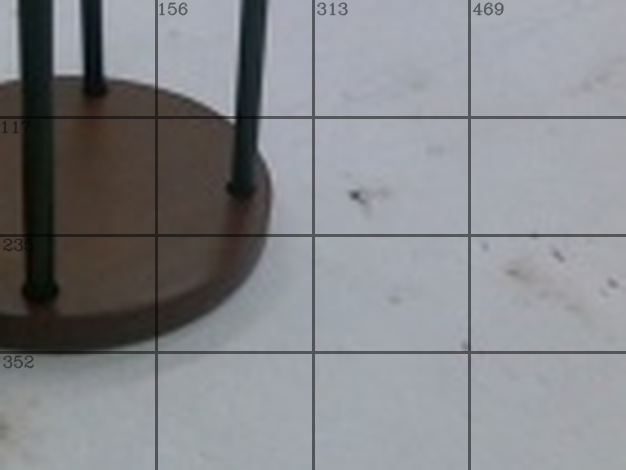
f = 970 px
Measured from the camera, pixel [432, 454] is 21 centimetres away.
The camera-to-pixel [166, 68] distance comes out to 33 centimetres.
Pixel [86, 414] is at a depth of 21 centimetres.
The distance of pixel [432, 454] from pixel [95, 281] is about 8 centimetres.
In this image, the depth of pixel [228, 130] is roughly 28 centimetres.
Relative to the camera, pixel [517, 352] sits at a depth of 24 centimetres.
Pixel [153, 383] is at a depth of 22 centimetres.
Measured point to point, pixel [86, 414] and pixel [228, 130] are 10 centimetres apart.
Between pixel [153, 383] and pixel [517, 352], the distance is 9 centimetres.
